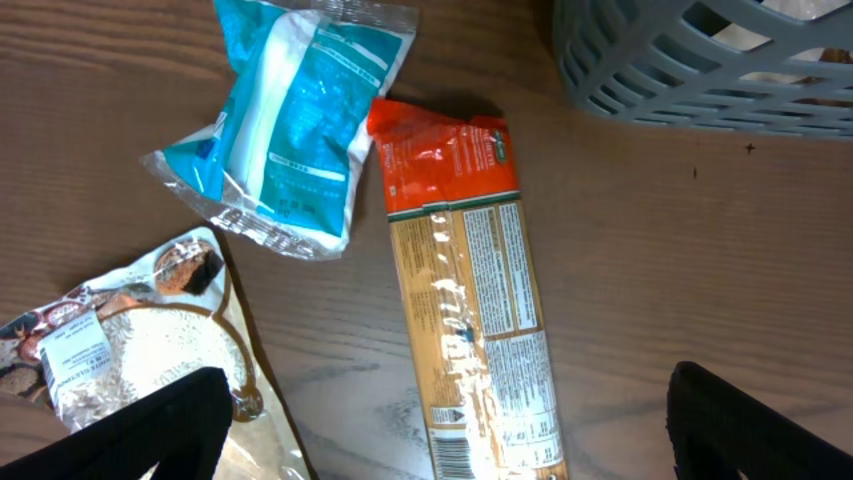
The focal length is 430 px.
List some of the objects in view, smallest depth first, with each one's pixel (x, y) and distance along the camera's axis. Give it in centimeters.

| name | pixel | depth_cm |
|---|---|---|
| gray plastic basket | [649, 62] | 15.2 |
| blue and white packet | [280, 166] | 23.6 |
| red and brown packet | [472, 304] | 25.3 |

